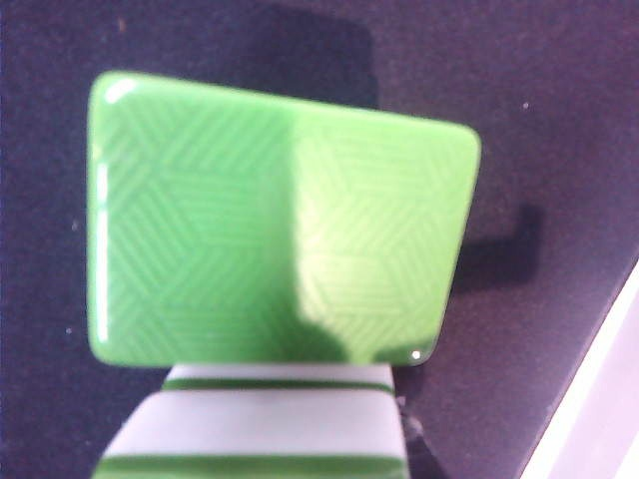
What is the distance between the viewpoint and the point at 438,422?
0.126m

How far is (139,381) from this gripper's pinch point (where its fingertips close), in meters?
0.034

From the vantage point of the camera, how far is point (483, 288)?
115 mm

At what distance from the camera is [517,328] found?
122 mm

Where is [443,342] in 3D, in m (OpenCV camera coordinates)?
(0.030, 0.026, 0.118)

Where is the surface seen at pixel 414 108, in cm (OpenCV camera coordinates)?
(1.8, -2.8, 9.6)

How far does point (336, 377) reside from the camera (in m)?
0.075

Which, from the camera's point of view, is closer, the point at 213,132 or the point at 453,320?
the point at 213,132

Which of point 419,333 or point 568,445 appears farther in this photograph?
point 568,445

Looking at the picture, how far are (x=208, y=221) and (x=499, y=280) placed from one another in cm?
8.7

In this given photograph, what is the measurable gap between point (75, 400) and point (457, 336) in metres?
0.091

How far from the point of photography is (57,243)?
0.288 ft

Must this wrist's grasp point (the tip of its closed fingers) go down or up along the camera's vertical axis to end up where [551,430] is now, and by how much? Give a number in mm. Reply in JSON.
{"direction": "down", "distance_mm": 21}

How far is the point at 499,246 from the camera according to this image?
0.112 metres

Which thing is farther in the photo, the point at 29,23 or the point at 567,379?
the point at 567,379

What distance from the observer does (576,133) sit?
4.24 inches

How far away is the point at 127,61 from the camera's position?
81mm

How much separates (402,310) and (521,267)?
0.224 feet

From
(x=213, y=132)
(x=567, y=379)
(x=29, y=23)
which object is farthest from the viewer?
(x=567, y=379)

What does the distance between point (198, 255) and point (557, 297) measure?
0.104 m

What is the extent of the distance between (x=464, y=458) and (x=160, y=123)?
5.02 inches

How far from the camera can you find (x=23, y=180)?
83mm

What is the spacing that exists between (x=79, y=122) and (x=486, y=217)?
0.088m

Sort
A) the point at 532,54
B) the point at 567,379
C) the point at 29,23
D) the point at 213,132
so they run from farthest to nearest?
the point at 567,379 > the point at 532,54 > the point at 29,23 > the point at 213,132

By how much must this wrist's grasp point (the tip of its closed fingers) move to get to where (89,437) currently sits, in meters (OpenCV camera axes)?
(-0.044, 0.006, 0.007)

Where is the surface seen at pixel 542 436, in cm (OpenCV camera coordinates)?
(6.6, 6.0, 14.0)

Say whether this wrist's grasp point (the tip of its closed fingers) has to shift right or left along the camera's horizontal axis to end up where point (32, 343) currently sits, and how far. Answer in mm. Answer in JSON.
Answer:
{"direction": "left", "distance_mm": 51}
